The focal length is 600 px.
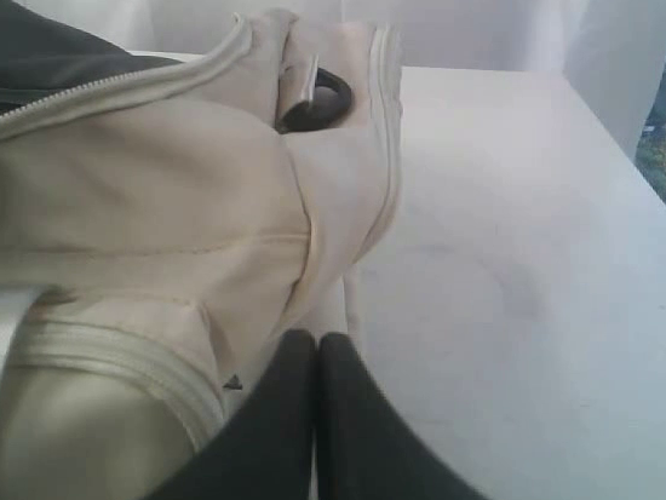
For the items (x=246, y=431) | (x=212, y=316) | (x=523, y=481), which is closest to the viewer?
(x=246, y=431)

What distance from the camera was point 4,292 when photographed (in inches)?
6.71

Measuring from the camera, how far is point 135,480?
155 millimetres

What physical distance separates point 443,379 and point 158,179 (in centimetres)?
21.6

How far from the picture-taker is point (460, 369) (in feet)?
1.134

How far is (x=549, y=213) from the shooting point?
1.557 feet

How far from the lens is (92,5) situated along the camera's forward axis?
76.2 cm

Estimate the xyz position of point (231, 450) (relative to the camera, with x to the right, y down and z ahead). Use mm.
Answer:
(-13, 25, 76)

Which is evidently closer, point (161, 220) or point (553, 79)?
point (161, 220)

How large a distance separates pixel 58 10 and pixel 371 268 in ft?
2.062

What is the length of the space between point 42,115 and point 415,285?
0.911ft

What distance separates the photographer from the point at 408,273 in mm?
411

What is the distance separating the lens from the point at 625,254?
1.431 feet

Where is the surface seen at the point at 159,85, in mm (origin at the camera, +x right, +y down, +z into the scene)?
(-57, -54, 192)

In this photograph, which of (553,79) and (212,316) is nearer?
(212,316)

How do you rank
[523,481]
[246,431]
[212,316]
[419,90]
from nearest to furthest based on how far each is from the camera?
[246,431], [212,316], [523,481], [419,90]

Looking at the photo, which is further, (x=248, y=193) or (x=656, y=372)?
(x=656, y=372)

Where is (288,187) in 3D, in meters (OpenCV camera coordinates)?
(-0.013, -0.019, 0.180)

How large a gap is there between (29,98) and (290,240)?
23.7 centimetres

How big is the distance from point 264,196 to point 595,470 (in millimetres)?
228

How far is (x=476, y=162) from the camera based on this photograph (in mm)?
535

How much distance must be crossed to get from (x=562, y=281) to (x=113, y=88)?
0.328m

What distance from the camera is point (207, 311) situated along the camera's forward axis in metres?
0.169
